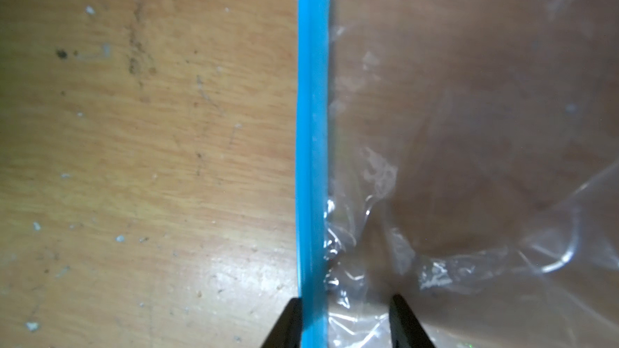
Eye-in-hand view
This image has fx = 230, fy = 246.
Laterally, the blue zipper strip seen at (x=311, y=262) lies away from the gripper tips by 0.012 m to the left.
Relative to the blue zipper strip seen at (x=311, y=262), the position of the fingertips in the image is lower.
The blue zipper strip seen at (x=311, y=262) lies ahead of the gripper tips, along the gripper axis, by 0.007 m.
